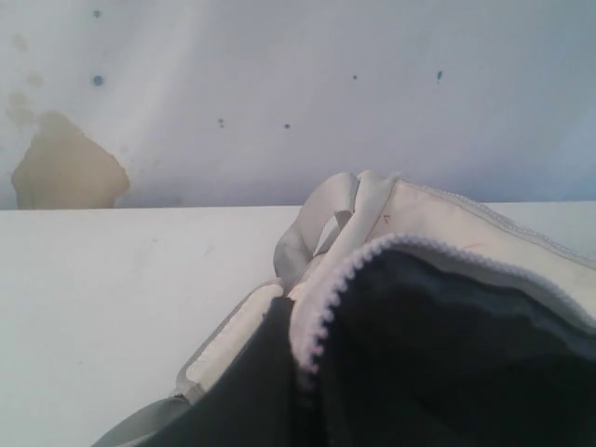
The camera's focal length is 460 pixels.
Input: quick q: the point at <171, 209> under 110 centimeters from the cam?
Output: yes
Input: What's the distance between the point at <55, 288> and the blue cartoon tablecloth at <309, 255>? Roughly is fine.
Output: I don't see the blue cartoon tablecloth anywhere in the frame.
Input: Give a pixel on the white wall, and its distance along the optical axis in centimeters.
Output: <279, 93>, 44 centimeters
